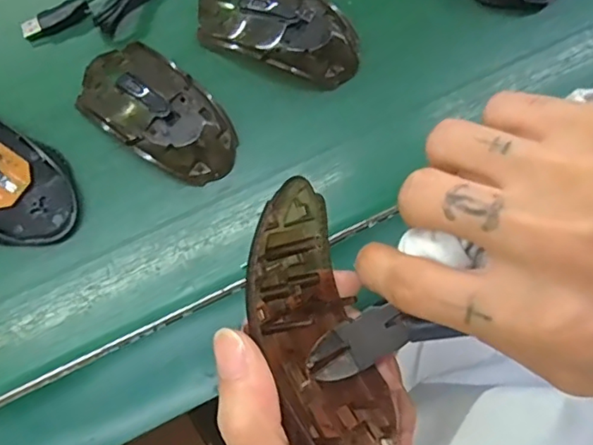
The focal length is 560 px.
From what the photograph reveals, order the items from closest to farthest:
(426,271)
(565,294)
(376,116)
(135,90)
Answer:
(565,294) → (426,271) → (135,90) → (376,116)

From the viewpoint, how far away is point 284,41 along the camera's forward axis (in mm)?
343

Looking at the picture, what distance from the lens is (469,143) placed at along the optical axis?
0.184 metres

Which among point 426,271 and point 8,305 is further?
point 8,305

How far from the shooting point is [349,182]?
0.358m

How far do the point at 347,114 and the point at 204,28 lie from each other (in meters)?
0.111

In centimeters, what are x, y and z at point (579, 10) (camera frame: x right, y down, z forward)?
(19.4, -14.5, 38.3)

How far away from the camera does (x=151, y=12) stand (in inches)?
14.98

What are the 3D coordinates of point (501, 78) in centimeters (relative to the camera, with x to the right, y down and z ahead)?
(13.7, -9.6, 37.4)

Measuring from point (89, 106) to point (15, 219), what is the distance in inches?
3.28

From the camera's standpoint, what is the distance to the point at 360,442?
8.57 inches

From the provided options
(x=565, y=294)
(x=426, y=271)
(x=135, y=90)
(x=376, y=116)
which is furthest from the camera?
(x=376, y=116)

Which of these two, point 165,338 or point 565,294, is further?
point 165,338

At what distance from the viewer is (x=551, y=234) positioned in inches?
6.13

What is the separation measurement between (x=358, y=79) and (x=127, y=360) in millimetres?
229

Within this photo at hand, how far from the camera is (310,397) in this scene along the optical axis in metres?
0.214

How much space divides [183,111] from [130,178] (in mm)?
58

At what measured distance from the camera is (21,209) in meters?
0.338

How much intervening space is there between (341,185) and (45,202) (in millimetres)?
186

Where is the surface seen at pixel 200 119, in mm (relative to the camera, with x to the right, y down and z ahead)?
(-58, -63, 335)

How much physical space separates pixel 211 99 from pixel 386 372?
19.9 cm

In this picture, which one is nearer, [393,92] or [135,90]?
[135,90]

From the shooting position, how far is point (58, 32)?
36.8 centimetres
